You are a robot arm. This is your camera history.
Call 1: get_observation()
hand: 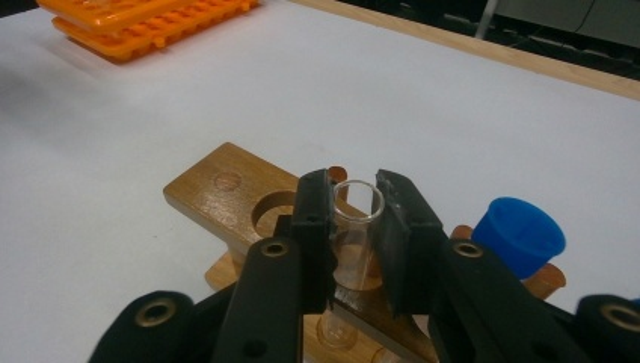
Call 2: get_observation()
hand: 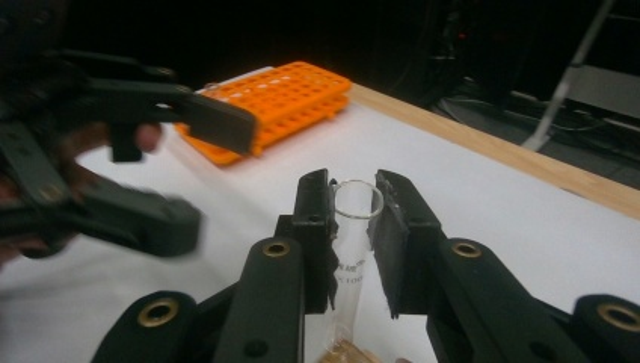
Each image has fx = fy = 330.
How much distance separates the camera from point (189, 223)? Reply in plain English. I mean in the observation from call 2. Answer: I'd say 9.6 cm.
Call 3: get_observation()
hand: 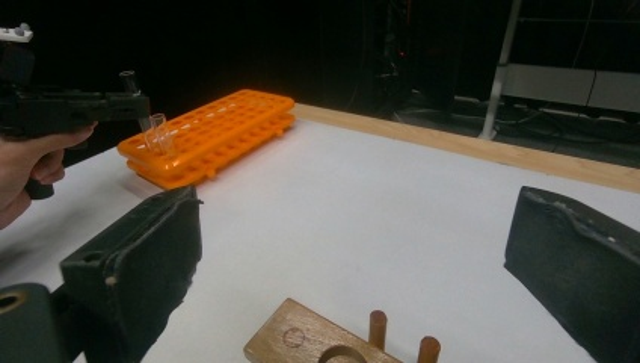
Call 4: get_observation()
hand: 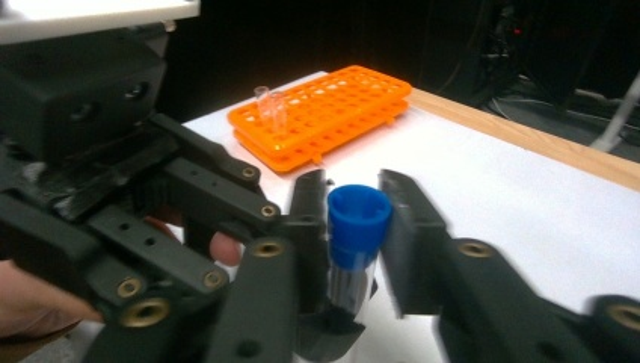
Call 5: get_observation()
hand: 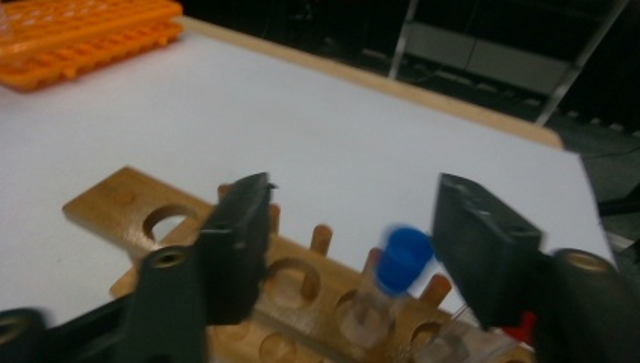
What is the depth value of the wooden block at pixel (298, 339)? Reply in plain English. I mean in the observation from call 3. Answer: Maybe 15.7 cm.
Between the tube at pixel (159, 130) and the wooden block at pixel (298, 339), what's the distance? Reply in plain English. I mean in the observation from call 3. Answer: It's about 32.8 cm.
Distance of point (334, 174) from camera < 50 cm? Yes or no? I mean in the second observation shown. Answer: yes
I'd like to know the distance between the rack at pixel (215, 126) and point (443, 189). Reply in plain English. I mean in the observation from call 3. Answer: About 31.9 cm, straight-line.
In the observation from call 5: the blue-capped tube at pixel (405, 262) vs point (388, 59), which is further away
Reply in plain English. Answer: Point (388, 59) is deeper.
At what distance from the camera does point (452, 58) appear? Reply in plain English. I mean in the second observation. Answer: Depth: 181.6 cm.
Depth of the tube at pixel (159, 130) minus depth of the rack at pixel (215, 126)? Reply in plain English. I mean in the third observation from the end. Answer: Close to -7.7 cm.
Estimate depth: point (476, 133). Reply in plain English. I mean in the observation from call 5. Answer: I'd estimate 40.4 cm.
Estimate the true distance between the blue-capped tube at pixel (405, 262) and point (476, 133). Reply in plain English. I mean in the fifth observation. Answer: I'd say 37.6 cm.
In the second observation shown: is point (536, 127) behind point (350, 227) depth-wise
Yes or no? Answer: yes
